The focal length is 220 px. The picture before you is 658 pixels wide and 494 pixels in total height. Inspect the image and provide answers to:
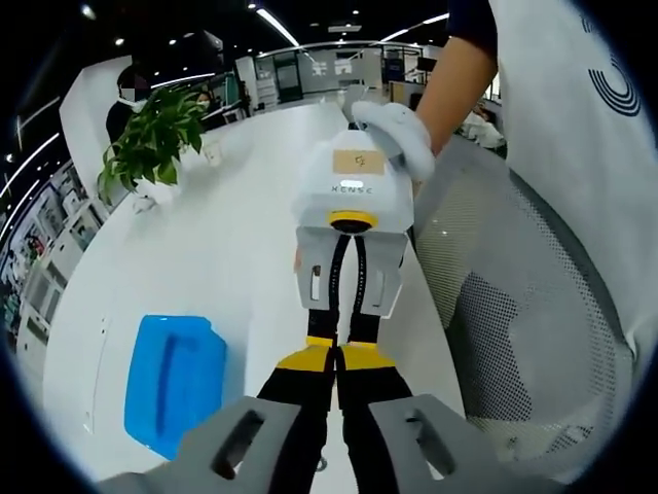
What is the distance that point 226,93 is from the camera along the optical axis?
1.196 m

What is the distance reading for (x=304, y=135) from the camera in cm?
75.5

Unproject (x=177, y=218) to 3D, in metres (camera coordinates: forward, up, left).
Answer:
(0.446, 0.075, 0.395)

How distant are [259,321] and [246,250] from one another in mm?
135

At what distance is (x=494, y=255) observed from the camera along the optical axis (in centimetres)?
20.6

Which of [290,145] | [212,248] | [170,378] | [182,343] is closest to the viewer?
[170,378]

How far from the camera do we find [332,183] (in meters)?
0.100

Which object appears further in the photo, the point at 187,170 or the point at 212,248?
the point at 187,170

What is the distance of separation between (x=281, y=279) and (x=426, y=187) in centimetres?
25.5

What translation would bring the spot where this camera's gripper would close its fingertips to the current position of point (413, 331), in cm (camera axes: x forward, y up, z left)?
(9.8, -3.3, -8.5)

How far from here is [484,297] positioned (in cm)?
20.9

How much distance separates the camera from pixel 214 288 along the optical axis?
28.4 centimetres

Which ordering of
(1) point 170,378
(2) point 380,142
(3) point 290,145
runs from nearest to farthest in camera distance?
1. (2) point 380,142
2. (1) point 170,378
3. (3) point 290,145

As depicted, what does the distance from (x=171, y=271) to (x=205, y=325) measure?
8.42 inches

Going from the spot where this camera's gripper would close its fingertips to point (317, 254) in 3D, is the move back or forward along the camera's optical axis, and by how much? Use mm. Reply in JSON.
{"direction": "forward", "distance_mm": 47}

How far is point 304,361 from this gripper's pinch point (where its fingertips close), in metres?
0.032

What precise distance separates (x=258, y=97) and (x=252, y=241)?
654.3cm

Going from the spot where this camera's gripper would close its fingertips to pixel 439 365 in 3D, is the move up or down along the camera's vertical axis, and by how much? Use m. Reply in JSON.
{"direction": "down", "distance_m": 0.063}

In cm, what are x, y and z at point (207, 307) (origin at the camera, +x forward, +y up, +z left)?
(26.2, -8.4, 17.7)

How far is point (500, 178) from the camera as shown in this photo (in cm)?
19.2

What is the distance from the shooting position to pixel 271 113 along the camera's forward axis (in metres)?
1.368

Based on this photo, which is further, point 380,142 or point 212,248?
point 212,248

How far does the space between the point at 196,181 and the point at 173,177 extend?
160 mm

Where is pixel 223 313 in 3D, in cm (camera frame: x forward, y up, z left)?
(25.4, -8.7, 14.5)

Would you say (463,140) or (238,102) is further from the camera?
(238,102)

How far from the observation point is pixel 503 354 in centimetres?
15.3

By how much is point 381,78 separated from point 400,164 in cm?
649.0
